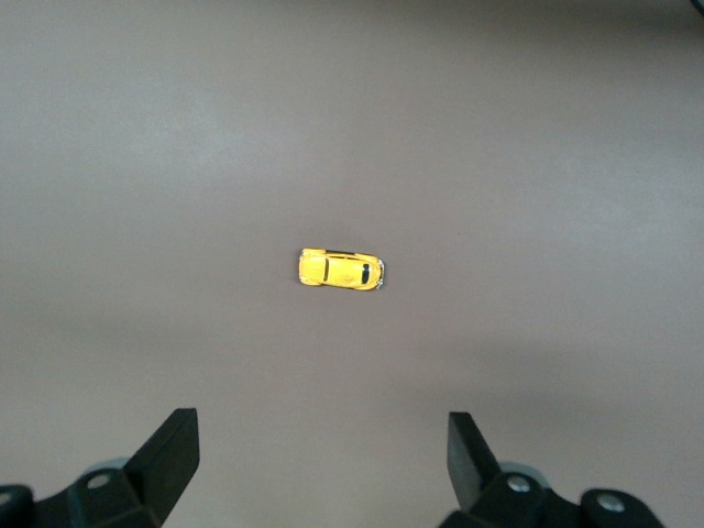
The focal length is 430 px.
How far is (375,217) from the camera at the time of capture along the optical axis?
56.1cm

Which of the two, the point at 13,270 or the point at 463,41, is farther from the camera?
the point at 13,270

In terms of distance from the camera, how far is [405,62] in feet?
1.763

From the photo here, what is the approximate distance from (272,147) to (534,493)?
52.0cm

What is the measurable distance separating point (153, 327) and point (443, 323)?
0.397 meters

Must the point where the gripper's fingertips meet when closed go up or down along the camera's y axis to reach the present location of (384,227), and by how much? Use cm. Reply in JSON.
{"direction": "up", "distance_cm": 11.1}

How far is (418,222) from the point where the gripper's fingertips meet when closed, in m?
0.424

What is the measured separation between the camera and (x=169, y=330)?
583 millimetres

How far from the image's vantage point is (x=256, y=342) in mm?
583

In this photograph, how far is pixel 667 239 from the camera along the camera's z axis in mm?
554

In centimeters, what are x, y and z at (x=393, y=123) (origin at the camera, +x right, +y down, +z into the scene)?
(4.9, -18.2, 54.6)

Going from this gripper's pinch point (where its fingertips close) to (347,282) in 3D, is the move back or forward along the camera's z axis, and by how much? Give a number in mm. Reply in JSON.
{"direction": "forward", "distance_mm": 370}

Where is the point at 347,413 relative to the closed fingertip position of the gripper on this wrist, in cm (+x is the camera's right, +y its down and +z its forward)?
(0.0, 14.5, 42.7)

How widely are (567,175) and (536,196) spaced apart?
0.047 meters

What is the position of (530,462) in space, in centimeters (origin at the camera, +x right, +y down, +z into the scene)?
(24.6, 27.5, 59.0)

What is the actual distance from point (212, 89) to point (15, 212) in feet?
1.040

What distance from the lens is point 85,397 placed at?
59.7 cm

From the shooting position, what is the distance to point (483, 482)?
0.113m

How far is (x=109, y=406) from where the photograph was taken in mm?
597

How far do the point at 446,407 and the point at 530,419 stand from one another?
11.8cm

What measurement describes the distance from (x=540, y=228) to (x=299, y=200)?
1.044ft

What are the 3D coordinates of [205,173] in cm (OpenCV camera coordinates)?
(-19.7, -12.2, 55.9)

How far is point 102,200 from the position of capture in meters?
0.565

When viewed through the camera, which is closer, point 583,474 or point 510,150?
point 510,150
